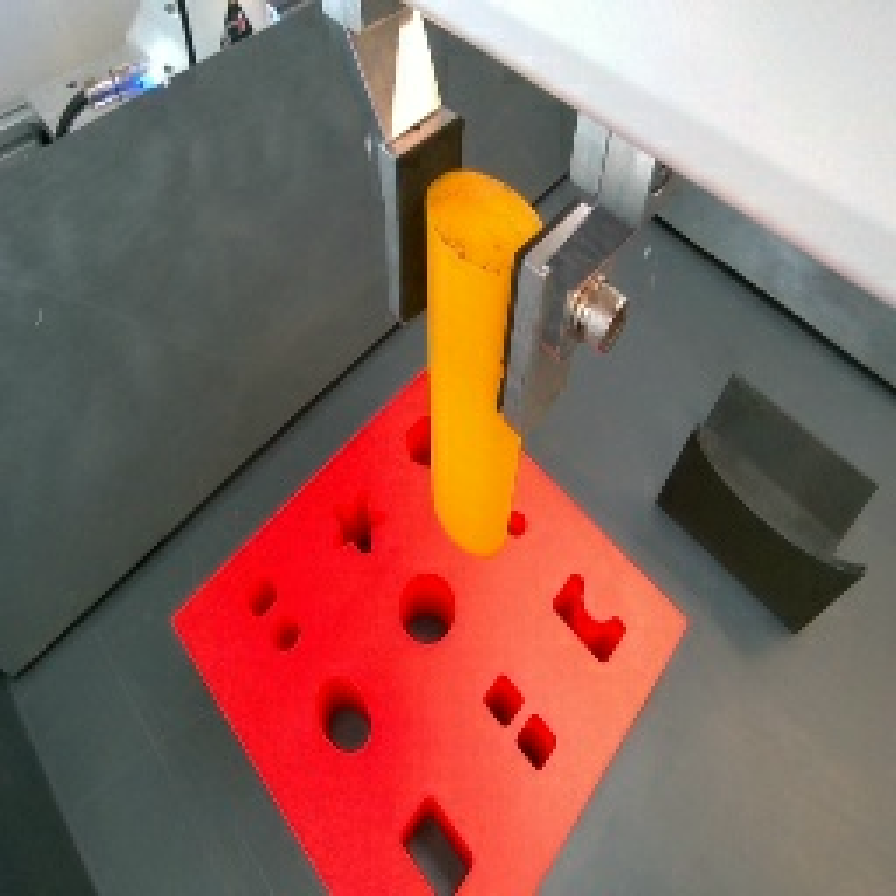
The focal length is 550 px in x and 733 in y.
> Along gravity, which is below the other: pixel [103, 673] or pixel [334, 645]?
pixel [103, 673]
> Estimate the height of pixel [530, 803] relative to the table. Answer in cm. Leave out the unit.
5.0
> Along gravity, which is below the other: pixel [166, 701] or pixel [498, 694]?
pixel [166, 701]
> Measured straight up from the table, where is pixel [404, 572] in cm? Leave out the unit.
4.9
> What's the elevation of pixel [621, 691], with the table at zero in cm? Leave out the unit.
4.9
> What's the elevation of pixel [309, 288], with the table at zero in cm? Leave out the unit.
5.2
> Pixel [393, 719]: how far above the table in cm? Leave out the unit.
4.9
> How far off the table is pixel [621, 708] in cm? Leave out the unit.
4.9
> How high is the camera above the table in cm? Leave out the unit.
37.4
